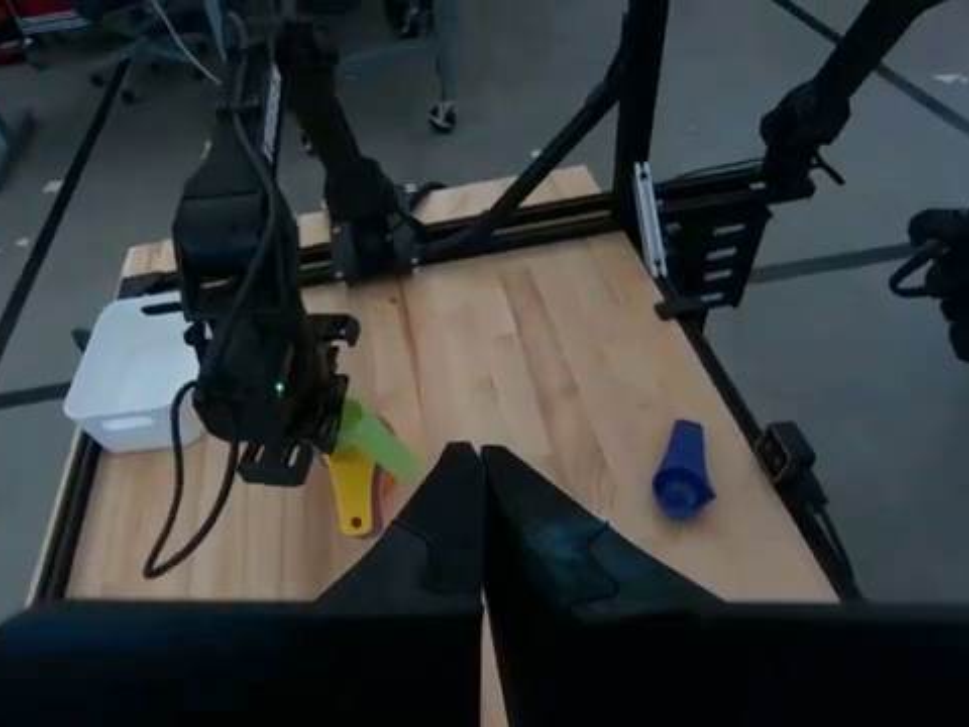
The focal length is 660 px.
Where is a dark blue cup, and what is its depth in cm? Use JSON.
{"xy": [683, 469], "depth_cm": 65.0}
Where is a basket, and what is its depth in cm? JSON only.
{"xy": [138, 384], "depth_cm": 74.3}
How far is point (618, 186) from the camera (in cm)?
91.6
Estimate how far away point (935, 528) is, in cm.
147.5
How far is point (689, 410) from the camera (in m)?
0.724
